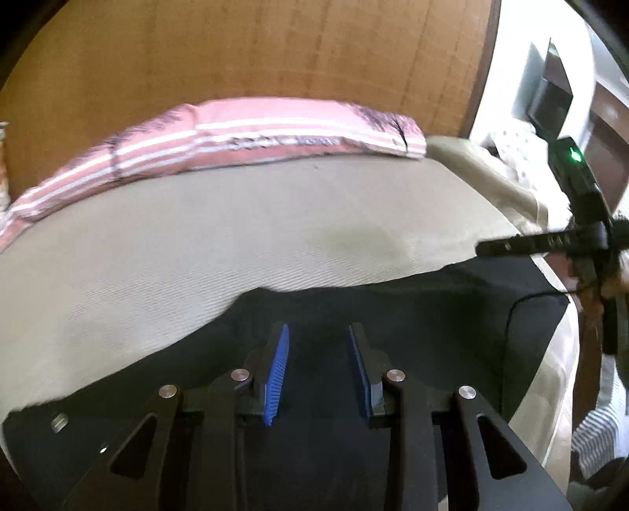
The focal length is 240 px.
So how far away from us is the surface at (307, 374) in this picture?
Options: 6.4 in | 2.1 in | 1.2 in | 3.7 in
6.4 in
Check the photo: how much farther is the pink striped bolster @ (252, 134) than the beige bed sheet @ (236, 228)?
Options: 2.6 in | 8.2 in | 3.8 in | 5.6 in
2.6 in
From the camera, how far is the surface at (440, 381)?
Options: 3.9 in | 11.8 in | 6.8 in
6.8 in
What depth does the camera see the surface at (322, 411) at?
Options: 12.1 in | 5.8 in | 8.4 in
5.8 in
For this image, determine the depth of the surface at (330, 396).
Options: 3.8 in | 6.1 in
6.1 in
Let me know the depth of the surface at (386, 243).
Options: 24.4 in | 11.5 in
11.5 in
